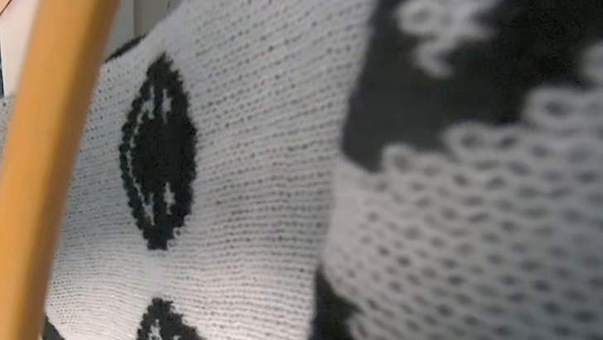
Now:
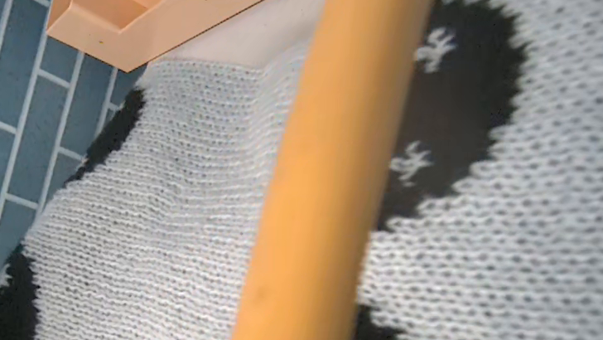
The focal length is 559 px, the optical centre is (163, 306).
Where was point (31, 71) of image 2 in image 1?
out of view
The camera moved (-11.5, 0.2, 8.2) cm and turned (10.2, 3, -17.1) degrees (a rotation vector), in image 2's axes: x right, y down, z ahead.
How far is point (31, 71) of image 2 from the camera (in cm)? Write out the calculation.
Same point in image 1: out of view, so can't triangulate
Depth: about 56.7 cm
